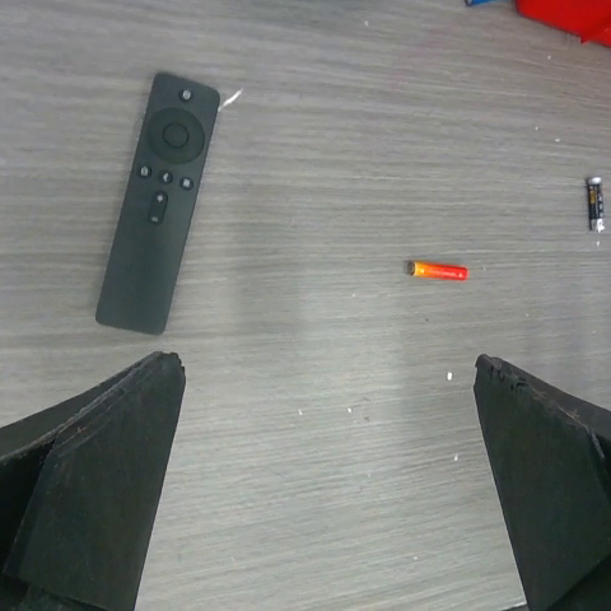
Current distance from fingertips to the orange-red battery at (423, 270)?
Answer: 20.9 cm
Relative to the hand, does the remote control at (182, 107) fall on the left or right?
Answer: left
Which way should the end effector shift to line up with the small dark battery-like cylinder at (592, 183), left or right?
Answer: right
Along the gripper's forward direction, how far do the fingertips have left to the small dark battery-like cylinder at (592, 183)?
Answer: 24.6 cm
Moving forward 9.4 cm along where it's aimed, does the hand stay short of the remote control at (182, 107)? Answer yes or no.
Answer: yes
